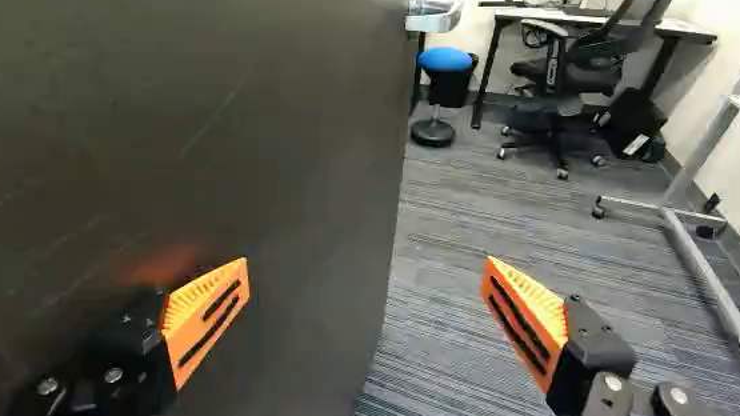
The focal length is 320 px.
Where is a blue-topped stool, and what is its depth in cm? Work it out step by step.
Pixel: (448, 67)
Edges: (422, 144), (451, 47)
Size in the image = √((451 - 422)² + (144 - 47)²) = 101 px
Actual size ≈ 61.2 cm
Depth = focal length · actual size / size in the image = 320 · 61.2 / 101 = 193.9 cm
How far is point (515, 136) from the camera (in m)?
2.304
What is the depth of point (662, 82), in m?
2.177
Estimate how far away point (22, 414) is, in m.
0.089
